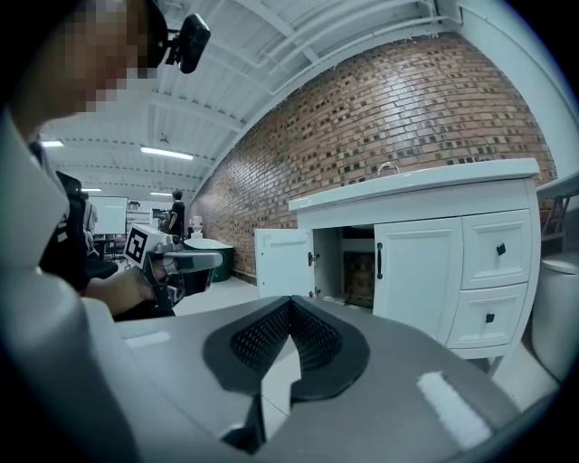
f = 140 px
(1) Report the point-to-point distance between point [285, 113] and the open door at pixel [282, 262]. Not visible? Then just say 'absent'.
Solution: around 1.747 meters
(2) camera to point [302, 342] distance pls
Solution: around 0.084 meters
